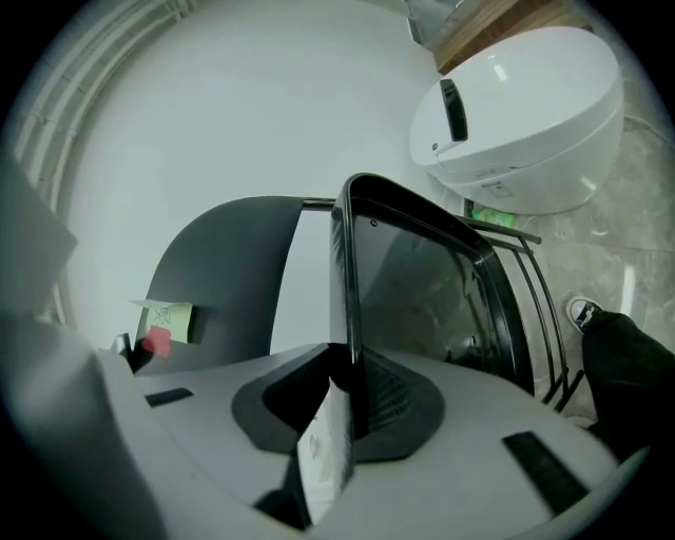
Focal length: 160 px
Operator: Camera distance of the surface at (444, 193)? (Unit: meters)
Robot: 0.650 meters from the camera.
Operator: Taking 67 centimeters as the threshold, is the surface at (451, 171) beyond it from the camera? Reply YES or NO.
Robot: NO
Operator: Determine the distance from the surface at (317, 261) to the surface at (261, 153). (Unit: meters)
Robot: ~0.454 meters
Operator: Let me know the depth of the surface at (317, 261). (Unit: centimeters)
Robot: Around 56.2 centimeters.
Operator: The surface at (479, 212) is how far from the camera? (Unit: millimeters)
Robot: The surface at (479, 212) sits about 653 millimeters away.
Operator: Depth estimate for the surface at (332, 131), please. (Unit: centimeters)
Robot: It's roughly 52.1 centimeters from the lens.
